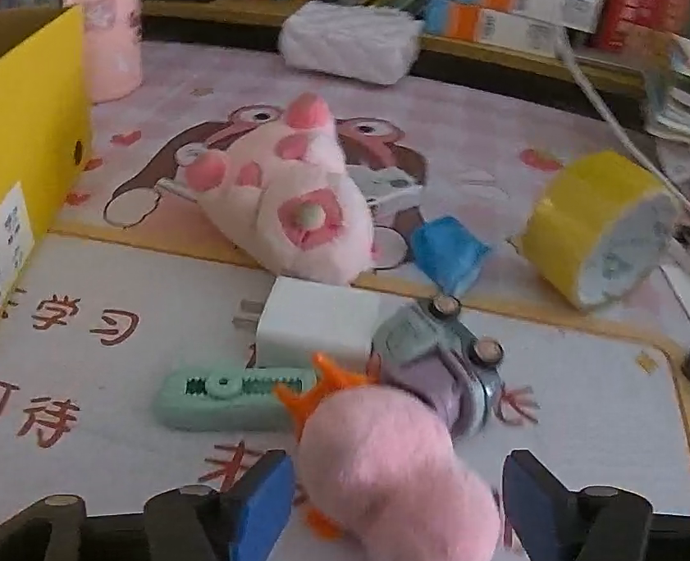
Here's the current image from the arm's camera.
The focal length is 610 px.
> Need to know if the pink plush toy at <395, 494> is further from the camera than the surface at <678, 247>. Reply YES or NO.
NO
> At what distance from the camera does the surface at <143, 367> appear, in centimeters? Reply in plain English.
Seen from the camera, the surface at <143, 367> lies at a depth of 26.8 cm.
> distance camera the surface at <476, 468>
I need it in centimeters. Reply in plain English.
From the lens, the surface at <476, 468> is about 23.9 cm away.
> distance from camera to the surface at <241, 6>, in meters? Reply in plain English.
Along the camera's viewing axis, the surface at <241, 6> is 0.641 m out.
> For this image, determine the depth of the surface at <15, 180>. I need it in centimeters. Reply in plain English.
From the lens, the surface at <15, 180> is about 29.3 cm away.
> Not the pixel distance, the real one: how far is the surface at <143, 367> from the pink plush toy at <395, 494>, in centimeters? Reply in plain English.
The real-world distance between the surface at <143, 367> and the pink plush toy at <395, 494> is approximately 14.2 cm.
